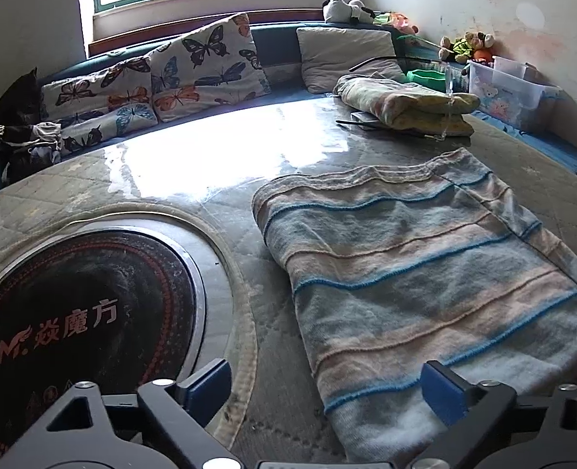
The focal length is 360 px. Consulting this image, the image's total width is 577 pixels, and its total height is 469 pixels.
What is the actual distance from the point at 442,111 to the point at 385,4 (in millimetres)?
2589

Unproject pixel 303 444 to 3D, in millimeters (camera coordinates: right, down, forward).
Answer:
(5, 99, 148)

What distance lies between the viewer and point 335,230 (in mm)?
226

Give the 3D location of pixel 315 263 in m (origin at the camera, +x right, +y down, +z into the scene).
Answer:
(0.015, 0.016, 0.195)

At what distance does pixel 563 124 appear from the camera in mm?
1339

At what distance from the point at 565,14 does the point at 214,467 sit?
2.055m

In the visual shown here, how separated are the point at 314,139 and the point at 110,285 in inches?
11.43

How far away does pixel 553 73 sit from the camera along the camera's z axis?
1.303 m

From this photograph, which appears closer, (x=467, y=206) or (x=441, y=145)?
(x=467, y=206)

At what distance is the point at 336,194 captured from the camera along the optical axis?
10.09 inches

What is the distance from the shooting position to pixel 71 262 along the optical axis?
27.5 cm

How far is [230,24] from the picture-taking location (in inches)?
64.56

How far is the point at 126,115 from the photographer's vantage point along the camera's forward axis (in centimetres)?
149.0

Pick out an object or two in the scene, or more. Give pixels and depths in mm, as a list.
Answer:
- round black induction plate (69, 325): 218 mm

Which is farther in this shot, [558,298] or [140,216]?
[140,216]

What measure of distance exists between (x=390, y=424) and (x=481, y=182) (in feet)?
0.708

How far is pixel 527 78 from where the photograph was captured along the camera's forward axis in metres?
1.299

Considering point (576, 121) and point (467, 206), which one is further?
point (576, 121)
